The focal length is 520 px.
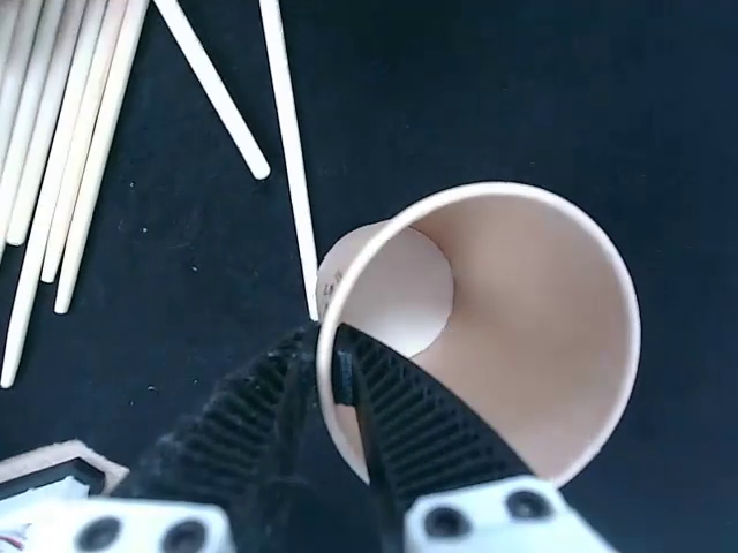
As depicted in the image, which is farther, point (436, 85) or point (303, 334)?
point (436, 85)

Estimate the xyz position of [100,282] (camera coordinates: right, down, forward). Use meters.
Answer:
(-0.096, 0.005, 0.194)

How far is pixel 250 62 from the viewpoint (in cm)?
18.2

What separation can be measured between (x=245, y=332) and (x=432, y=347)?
7.4cm

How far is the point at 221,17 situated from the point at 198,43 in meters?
0.012

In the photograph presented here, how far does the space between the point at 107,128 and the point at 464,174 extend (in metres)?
0.129

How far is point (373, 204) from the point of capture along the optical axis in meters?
0.201

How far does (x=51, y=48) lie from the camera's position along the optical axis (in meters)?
0.170

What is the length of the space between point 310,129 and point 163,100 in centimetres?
5.1

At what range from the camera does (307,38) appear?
0.183 metres

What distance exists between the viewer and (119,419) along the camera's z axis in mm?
209

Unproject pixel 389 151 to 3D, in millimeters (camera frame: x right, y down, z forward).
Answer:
(10, -44, 197)

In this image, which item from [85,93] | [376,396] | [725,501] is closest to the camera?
[376,396]

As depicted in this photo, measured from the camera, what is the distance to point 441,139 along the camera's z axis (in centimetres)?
19.8

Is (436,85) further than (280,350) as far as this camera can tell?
Yes

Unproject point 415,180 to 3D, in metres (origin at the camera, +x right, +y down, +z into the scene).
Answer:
(0.021, -0.034, 0.201)

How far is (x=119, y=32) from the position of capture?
0.171m

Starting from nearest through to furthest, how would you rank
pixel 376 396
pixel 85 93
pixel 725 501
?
pixel 376 396, pixel 85 93, pixel 725 501

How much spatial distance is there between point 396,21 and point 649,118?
0.109 m

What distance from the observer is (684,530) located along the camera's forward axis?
270 mm

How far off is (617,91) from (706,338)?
0.401 feet

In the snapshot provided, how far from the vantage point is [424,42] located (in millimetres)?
189

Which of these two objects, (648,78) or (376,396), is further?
(648,78)
